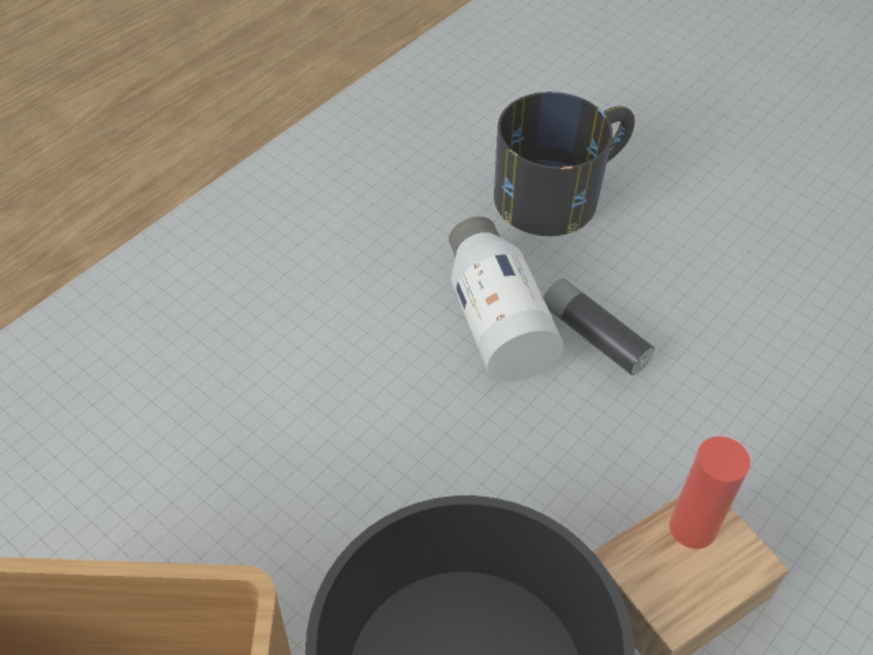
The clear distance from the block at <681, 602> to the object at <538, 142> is 8.0 in.
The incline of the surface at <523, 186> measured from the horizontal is 89 deg.
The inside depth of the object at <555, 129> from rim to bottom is 2.2 in.
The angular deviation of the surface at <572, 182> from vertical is 1 deg.
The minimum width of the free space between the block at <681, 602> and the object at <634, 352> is 3.4 in.
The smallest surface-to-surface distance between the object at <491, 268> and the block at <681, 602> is 4.3 in.
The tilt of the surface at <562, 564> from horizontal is 80 deg.
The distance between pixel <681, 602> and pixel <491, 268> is 8.4 in.
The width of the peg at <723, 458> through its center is 0.9 in.
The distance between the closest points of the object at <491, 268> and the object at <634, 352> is 0.3 in.
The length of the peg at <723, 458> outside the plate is 2.6 in.
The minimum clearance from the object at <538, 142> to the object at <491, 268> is 1.1 in.
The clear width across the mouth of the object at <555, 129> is 2.7 in.
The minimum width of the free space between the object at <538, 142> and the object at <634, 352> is 1.9 in.
